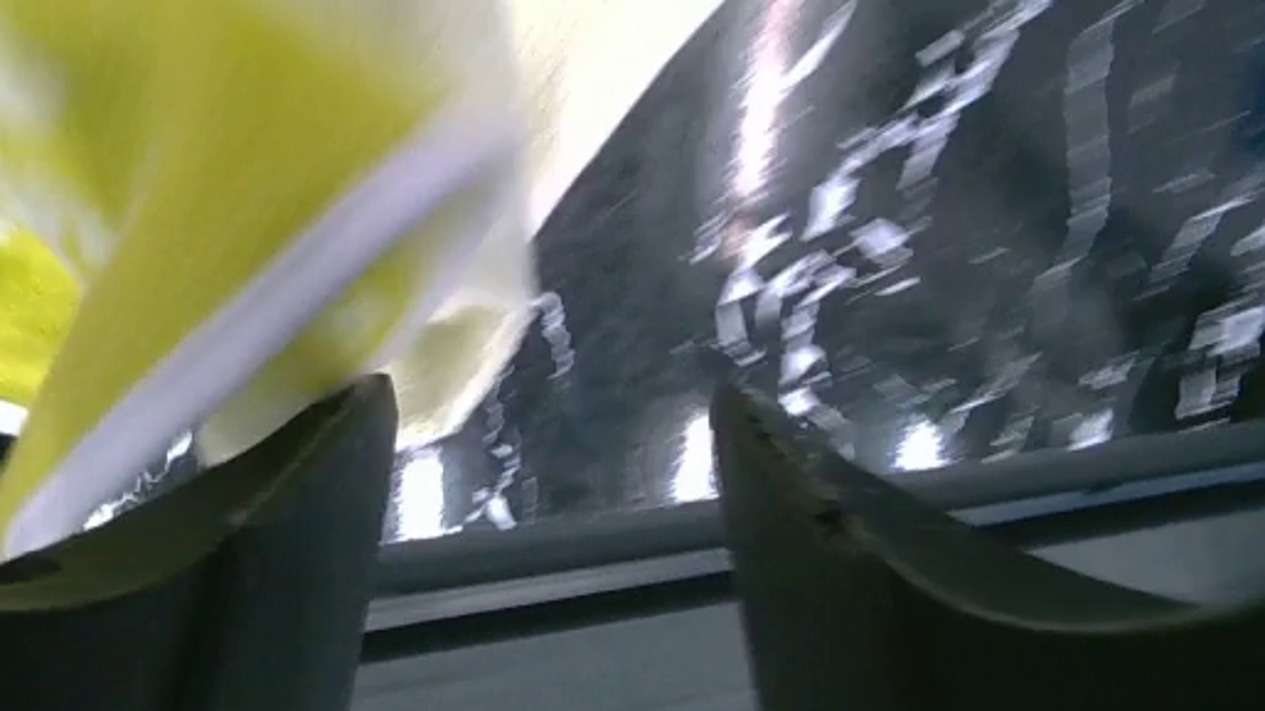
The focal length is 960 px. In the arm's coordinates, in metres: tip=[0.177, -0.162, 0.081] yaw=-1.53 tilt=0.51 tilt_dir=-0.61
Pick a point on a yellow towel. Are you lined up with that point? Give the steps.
Yellow towel: at (212, 15)
Going straight down, the gripper lands at: (459, 247)
Error right in the picture ≈ -0.042 m
Error up in the picture ≈ 0.059 m
Picture right, in the arm's axes = (cos(yaw), sin(yaw)) = (cos(-1.53), sin(-1.53)) = (0.041, -0.999)
Picture up, in the arm's axes = (-sin(yaw), cos(yaw)) = (0.999, 0.041)
Move = error right × picture right + error up × picture up = -0.042 × (0.041, -0.999) + 0.059 × (0.999, 0.041) = (0.057, 0.044) m
Target = tip + move = (0.177, -0.162) + (0.057, 0.044) = (0.234, -0.118) m
Distance to move = √(0.057² + 0.044²) = 0.072 m
Lined up (within 0.02 m)? 0.072 ≥ 0.02, so no
